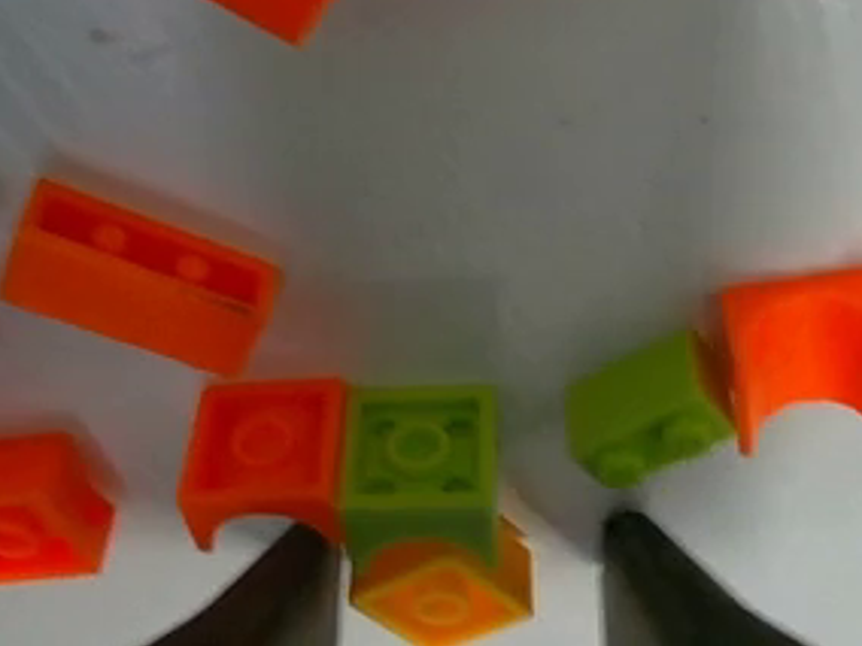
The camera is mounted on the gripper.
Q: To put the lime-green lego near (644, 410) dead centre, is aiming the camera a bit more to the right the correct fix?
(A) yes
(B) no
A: (A) yes
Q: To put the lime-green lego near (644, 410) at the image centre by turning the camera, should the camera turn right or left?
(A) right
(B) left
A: (A) right
